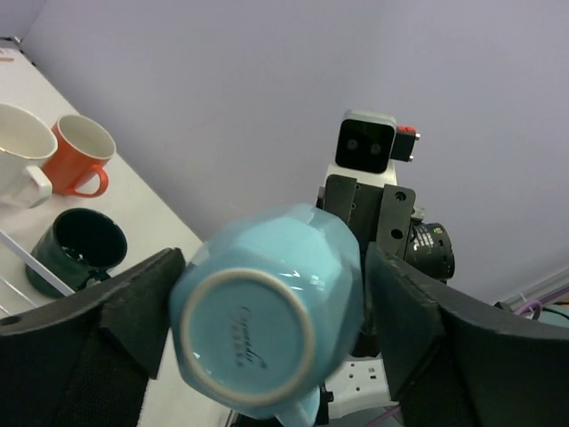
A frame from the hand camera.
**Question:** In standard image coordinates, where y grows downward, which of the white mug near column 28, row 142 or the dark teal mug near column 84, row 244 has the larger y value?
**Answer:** the dark teal mug

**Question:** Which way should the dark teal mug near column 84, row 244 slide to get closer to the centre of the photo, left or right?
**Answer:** right

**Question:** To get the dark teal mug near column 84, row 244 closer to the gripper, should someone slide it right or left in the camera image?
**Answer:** right

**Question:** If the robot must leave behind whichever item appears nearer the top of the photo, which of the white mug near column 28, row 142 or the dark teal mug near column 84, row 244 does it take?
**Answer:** the dark teal mug

